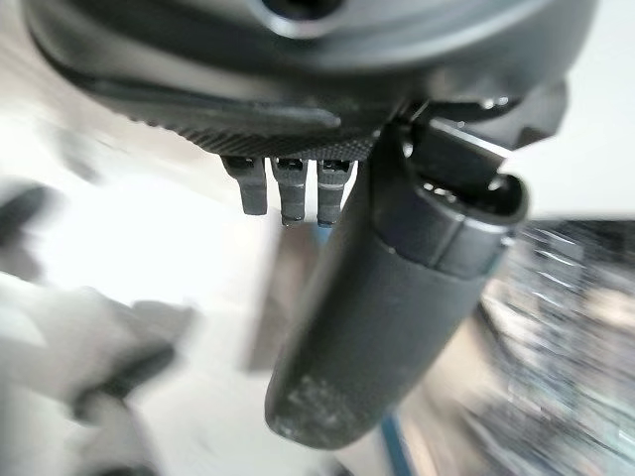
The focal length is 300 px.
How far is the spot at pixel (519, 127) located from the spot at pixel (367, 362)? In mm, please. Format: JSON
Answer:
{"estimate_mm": 53}
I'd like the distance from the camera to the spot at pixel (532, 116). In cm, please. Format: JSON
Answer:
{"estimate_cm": 5.1}
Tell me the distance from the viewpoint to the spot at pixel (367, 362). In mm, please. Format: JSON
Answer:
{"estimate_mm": 65}
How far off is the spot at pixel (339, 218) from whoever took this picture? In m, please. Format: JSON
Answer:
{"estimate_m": 0.067}
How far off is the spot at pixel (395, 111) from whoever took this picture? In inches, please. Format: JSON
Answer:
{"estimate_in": 2.1}
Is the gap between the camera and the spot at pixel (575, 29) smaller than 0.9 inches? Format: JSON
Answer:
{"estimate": false}
